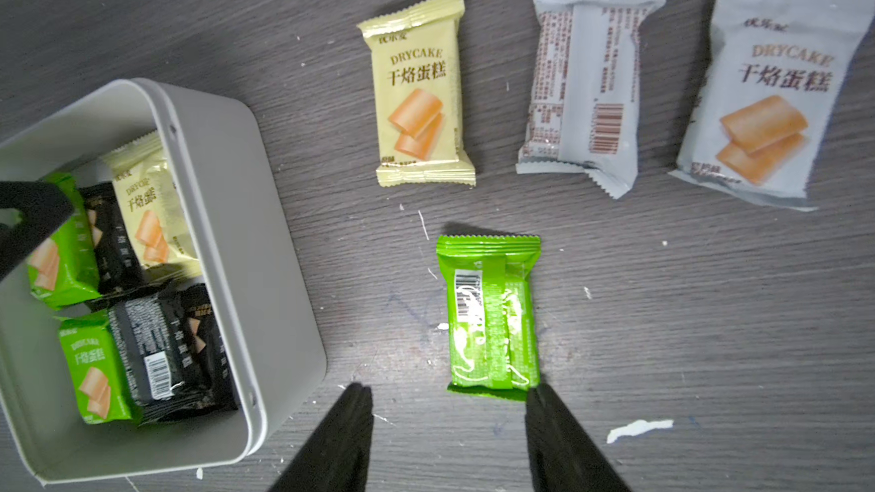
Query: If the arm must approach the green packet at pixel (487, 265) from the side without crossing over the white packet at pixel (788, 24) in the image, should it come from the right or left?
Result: left
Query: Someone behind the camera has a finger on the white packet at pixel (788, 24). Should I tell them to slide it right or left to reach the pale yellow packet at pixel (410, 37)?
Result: left
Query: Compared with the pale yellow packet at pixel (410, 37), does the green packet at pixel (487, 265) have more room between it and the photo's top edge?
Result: yes
